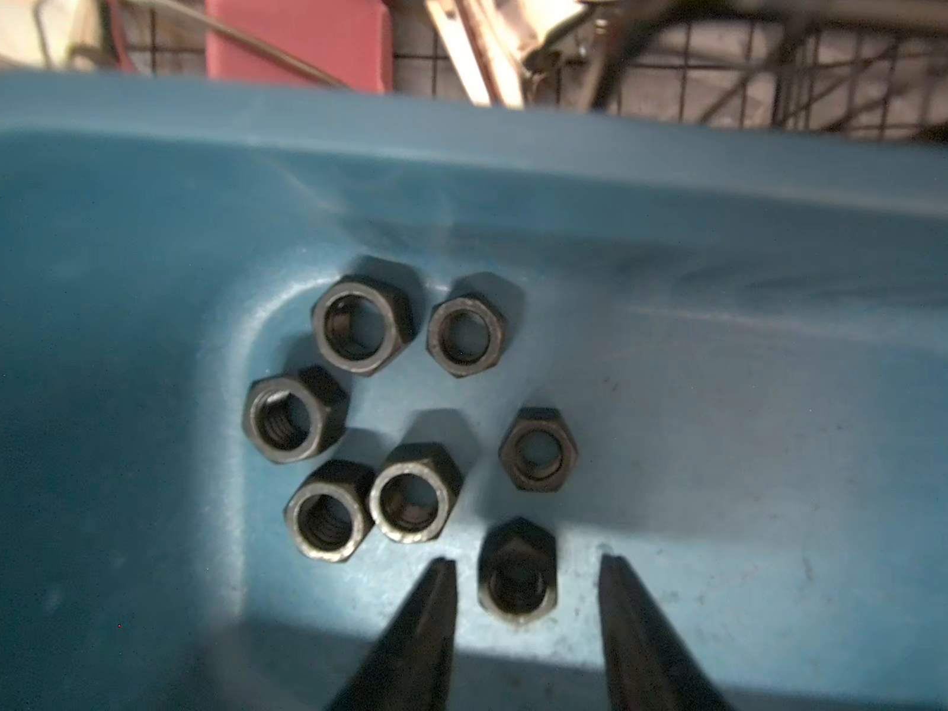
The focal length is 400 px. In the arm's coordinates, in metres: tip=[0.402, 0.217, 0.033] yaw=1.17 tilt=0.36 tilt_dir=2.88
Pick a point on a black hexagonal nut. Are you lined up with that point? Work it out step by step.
Black hexagonal nut: at (532, 477)
Spot straight below the gripper: (537, 561)
Error right in the image ~ -0.001 m
Error up in the image ~ 0.020 m
Image right, in the arm's axes = (cos(yaw), sin(yaw)) = (cos(1.17), sin(1.17)) = (0.390, 0.921)
Image up, in the arm's axes = (-sin(yaw), cos(yaw)) = (-0.921, 0.390)
Move = error right * image right + error up * image up = -0.001 * (0.390, 0.921) + 0.020 * (-0.921, 0.390) = (-0.019, 0.007) m
Target = tip + move = (0.402, 0.217) + (-0.019, 0.007) = (0.383, 0.224) m
Distance to move = sqrt((-0.019)**2 + 0.007**2) = 0.02025 m
Lined up (within 0.02 m)? 0.02025 >= 0.02, so no
